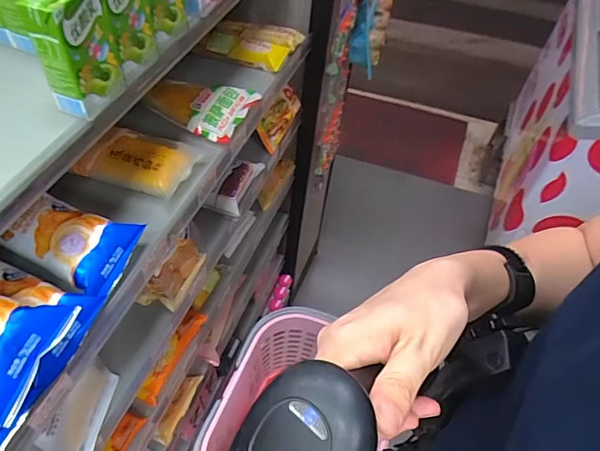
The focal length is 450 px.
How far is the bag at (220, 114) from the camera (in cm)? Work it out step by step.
Edge pixels: (243, 88), (205, 138)
Physical span ≈ 10.1 cm
Span in pixels = √((243 − 205)² + (138 − 88)²) = 63 px
Depth = focal length × physical span / span in pixels = 450 × 10.1 / 63 = 72.1 cm
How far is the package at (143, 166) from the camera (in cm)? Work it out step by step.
Edge pixels: (70, 169), (201, 155)
Physical span ≈ 18.3 cm
Span in pixels = √((201 − 70)² + (169 − 155)²) = 132 px
Depth = focal length × physical span / span in pixels = 450 × 18.3 / 132 = 62.4 cm
